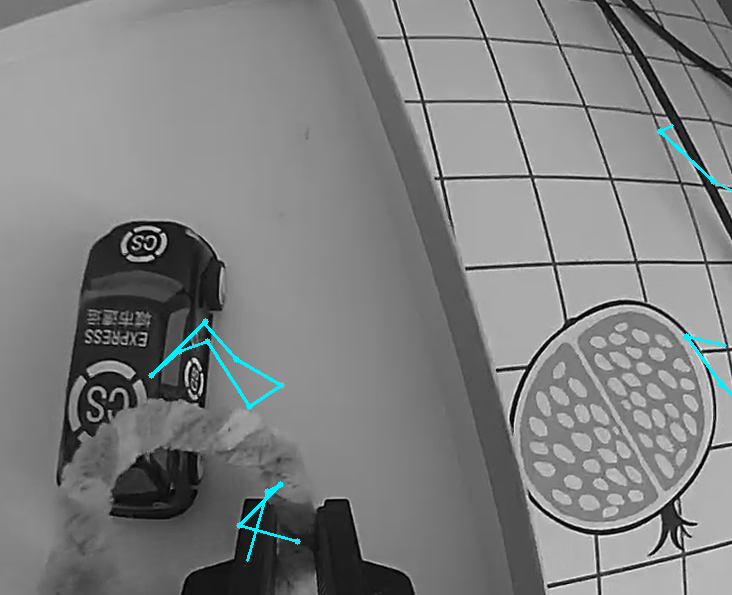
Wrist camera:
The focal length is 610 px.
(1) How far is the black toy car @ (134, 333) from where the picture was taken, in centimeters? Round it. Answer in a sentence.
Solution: The camera is 12 centimetres from the black toy car @ (134, 333).
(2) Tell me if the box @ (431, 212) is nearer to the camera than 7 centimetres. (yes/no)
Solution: No.
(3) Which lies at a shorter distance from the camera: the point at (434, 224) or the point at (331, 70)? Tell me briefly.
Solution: The point at (434, 224), by the look of it.
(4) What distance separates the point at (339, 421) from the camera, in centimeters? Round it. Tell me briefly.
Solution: 15 centimetres from the camera.
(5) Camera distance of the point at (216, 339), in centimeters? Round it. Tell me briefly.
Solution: Roughly 15 centimetres.
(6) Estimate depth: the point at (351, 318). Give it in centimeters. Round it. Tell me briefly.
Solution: 16 centimetres from the camera.
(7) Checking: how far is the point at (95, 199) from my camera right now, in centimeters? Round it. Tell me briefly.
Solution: Roughly 16 centimetres.
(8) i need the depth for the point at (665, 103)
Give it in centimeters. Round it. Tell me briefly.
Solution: Depth: 19 centimetres.
